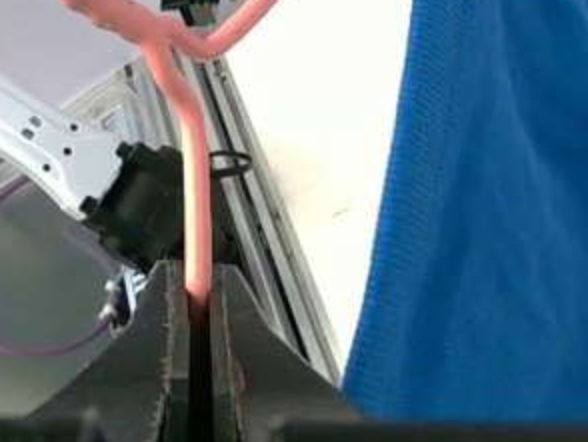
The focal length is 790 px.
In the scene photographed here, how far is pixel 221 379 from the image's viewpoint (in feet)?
0.291

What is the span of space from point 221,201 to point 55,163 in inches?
6.58

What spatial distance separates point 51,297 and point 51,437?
2.454 ft

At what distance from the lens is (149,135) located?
786 millimetres

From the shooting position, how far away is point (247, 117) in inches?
29.21

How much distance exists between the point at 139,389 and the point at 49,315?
0.690 m

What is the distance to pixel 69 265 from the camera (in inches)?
28.88

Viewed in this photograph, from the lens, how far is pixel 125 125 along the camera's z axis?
81.5 centimetres

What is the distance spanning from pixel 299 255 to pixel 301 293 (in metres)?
0.034

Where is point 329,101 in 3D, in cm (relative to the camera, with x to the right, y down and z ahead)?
(3.0, -10.8, 70.3)

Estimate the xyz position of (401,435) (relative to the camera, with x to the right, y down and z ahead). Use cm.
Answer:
(0.4, 0.9, 3.5)

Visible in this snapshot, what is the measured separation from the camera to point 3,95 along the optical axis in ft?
1.691

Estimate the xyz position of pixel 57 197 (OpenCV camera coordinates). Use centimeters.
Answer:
(-16.8, -1.7, 54.3)

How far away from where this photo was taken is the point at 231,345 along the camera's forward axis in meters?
0.098

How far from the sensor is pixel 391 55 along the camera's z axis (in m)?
0.696

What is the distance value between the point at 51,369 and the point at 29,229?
0.199m

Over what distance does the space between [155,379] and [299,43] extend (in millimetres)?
698

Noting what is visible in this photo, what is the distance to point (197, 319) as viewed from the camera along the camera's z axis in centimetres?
11.1
